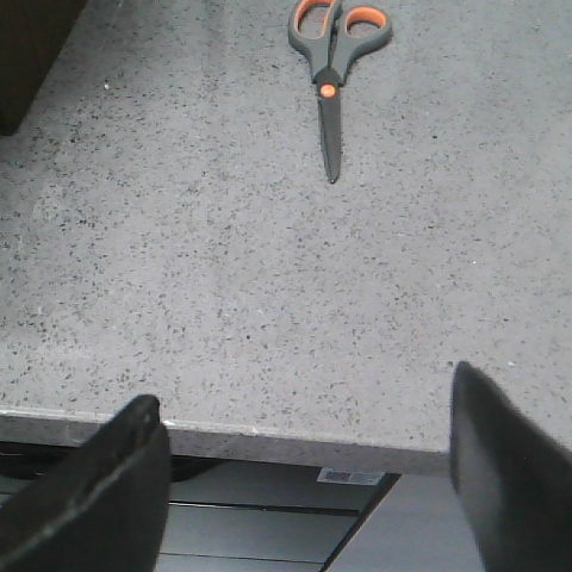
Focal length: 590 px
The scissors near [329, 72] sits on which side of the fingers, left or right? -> I'd say right.
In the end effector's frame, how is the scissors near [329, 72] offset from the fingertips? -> It's 1.4 cm to the right, 5.7 cm up and 33.9 cm forward.
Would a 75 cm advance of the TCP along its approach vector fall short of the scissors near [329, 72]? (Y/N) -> N
